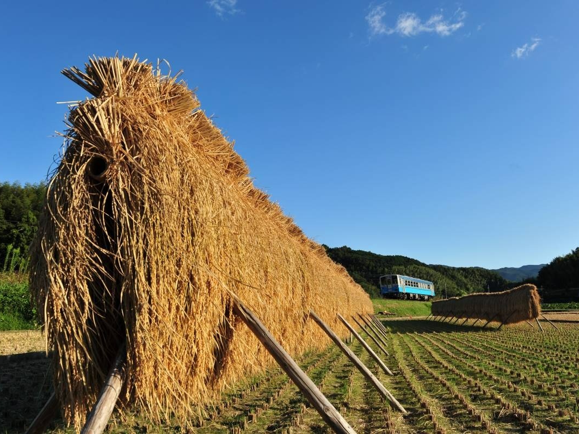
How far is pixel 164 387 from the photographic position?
9.38ft

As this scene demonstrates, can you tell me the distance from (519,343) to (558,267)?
7197 centimetres

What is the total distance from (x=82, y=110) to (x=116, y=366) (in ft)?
6.43

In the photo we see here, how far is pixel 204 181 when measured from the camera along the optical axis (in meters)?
3.55

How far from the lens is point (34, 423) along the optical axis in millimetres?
2853

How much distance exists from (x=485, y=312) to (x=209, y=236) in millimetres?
23491

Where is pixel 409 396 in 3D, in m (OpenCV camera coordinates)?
(2.09, 3.13, 6.54)

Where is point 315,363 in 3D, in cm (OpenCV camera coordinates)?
(70, 398, 1023)

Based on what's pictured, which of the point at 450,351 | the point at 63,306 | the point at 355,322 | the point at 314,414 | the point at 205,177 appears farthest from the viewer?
the point at 355,322

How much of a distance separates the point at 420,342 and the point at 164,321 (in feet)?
48.7

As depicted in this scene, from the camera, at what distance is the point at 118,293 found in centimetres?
294

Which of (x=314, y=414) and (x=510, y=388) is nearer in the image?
(x=314, y=414)

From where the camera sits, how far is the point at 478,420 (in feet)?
16.8

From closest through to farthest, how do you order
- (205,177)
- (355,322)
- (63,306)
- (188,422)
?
(63,306) < (205,177) < (188,422) < (355,322)

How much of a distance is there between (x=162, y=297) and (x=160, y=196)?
779mm

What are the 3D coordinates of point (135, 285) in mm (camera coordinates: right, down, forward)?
(-1106, 490, 2724)

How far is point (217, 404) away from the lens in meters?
5.74

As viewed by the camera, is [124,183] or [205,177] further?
[205,177]

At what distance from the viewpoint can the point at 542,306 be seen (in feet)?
164

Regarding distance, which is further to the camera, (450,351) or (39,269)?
(450,351)

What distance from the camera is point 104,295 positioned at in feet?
9.31

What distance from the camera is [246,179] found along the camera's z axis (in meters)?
5.85

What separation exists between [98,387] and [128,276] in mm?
877
